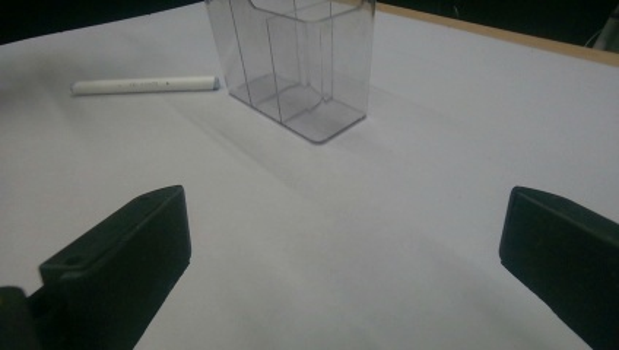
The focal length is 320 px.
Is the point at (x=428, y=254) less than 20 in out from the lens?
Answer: Yes.
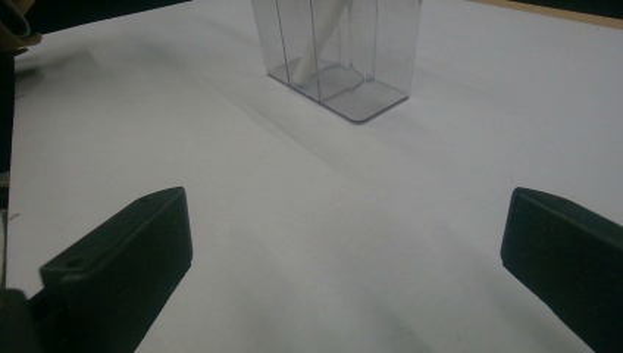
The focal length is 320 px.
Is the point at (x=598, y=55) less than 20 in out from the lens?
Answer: Yes.
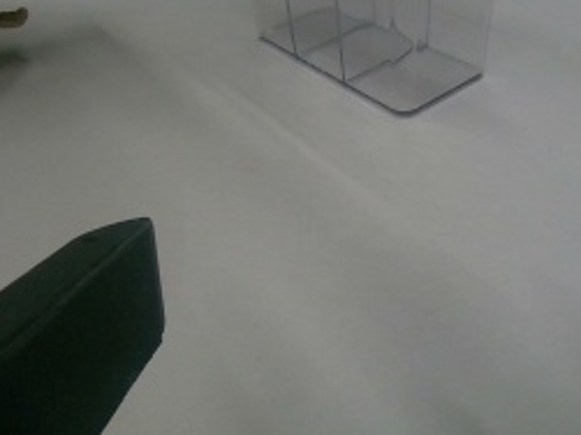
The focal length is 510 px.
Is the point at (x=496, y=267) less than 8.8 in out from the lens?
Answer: Yes.
